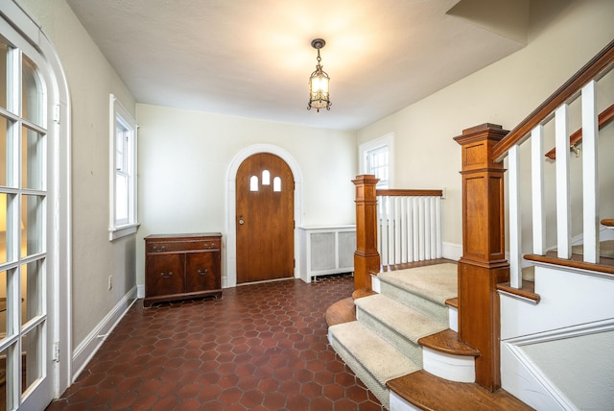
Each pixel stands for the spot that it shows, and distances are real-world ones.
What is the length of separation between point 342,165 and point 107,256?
3.75m

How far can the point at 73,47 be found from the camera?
1.88 meters

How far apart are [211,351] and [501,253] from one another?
2.27 metres

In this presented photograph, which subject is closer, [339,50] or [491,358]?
[491,358]

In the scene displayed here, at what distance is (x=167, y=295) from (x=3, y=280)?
2.02 meters

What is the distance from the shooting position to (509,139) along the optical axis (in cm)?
135

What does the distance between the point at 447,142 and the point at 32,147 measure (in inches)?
151

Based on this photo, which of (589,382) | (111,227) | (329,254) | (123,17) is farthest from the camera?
(329,254)

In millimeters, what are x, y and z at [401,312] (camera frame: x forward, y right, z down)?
(2062, 777, 880)

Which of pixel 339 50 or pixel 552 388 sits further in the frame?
pixel 339 50

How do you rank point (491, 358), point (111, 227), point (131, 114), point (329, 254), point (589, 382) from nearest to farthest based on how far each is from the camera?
point (589, 382), point (491, 358), point (111, 227), point (131, 114), point (329, 254)

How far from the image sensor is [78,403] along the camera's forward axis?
159 cm

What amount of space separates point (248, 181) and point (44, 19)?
2.72 metres

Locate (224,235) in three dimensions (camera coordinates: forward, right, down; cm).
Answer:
(390, -127, 47)

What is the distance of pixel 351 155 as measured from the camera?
4.88 metres

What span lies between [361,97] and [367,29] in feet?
4.32

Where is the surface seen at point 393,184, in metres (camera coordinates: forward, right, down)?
(3.99, 1.38, -0.33)

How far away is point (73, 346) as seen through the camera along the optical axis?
6.06 ft

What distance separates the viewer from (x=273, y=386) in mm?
1712

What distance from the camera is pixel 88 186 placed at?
6.97 feet

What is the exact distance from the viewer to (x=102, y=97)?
7.82ft

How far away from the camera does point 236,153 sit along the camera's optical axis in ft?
13.1

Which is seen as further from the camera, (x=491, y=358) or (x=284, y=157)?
(x=284, y=157)
